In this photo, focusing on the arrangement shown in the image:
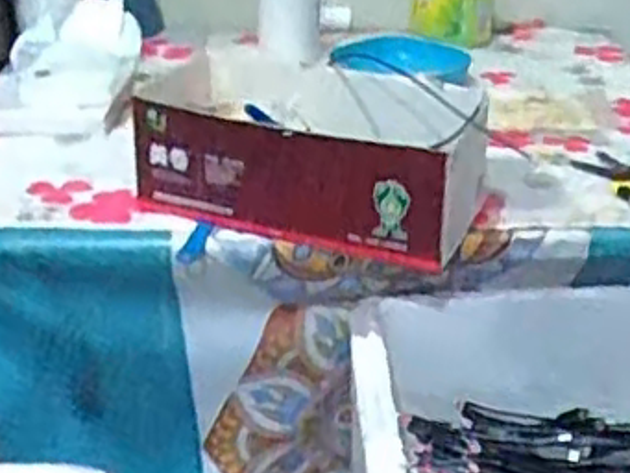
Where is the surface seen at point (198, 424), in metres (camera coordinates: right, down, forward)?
(-0.097, 0.156, 0.894)

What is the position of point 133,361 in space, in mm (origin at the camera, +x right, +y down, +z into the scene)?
(-144, 100, 859)

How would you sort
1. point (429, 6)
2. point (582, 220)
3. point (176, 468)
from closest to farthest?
1. point (582, 220)
2. point (176, 468)
3. point (429, 6)

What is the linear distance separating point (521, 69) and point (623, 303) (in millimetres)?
394

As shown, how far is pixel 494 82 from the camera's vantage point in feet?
3.719

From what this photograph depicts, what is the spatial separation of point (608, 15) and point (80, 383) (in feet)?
4.169

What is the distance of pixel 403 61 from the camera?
1122mm

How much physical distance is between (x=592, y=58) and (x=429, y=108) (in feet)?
1.504

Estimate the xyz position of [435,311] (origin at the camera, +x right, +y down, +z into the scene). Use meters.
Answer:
(0.098, 0.061, 0.859)

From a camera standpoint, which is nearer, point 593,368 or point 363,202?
point 363,202

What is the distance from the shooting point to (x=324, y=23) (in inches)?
50.26

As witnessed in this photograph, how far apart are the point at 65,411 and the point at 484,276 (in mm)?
356

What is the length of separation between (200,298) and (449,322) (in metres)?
0.204

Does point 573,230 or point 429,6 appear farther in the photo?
point 429,6

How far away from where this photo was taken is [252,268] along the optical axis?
803 mm

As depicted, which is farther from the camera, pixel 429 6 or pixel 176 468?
pixel 429 6

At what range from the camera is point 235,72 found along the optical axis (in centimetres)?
88.0

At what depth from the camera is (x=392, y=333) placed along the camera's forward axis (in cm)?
86.4

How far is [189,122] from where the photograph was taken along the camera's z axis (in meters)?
0.768

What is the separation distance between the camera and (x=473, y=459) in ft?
2.171

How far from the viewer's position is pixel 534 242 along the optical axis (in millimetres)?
813

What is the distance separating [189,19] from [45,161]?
614 millimetres

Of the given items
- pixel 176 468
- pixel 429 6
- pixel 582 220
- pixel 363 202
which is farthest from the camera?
pixel 429 6
